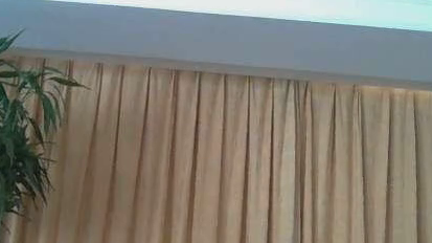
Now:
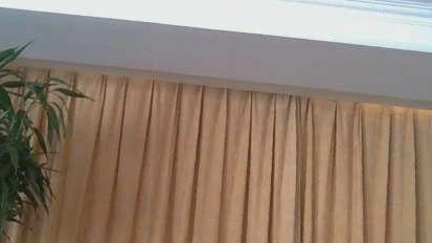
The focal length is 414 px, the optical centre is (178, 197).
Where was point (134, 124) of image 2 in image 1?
[131, 112]
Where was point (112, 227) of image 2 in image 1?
[111, 216]
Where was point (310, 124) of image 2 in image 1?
[308, 108]
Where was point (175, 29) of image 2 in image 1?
[169, 14]
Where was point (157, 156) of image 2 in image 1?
[155, 144]
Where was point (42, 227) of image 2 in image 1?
[41, 218]
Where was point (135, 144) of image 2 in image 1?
[132, 132]
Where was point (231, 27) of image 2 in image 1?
[226, 10]
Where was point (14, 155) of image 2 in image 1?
[9, 146]
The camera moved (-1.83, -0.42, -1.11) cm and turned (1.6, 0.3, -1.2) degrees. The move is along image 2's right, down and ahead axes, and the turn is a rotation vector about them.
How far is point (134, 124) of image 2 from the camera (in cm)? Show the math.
Match in image 1: (131, 112)
Lens distortion: small
Without the rotation = (131, 112) rotated by (-1.6, -0.3, 1.2) degrees = (131, 123)
Parallax in x = 131 − 134 = -3 px, too small to triangulate
Depth by eye ≈ 277.5 cm
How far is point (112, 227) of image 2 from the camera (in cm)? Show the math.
Match in image 1: (111, 216)
Lens distortion: small
Without the rotation = (111, 216) rotated by (-1.6, -0.3, 1.2) degrees = (108, 226)
Parallax in x = 108 − 112 = -4 px, too small to triangulate
Depth by eye ≈ 263.9 cm
